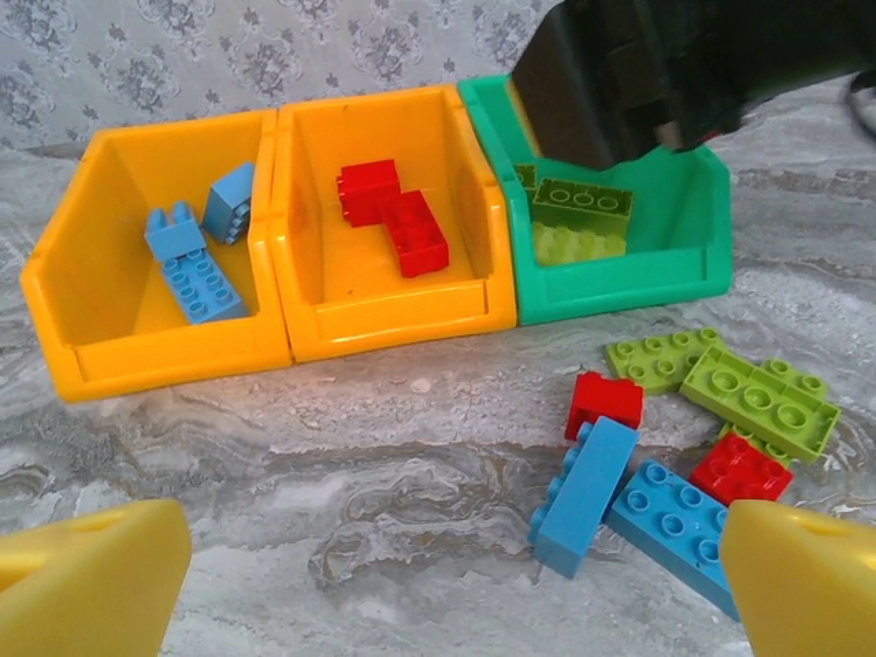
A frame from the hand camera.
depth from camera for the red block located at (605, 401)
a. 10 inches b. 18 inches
a. 10 inches
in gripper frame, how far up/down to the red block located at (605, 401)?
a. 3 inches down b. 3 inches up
a. 3 inches down
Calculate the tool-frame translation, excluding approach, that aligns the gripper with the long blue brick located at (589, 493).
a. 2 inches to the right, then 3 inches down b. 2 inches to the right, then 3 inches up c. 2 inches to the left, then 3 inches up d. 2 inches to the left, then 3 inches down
a. 2 inches to the right, then 3 inches down
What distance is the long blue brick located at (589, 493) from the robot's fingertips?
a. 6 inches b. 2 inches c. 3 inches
a. 6 inches
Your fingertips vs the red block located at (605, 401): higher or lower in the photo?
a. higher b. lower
b. lower
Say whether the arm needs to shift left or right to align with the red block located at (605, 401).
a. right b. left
a. right
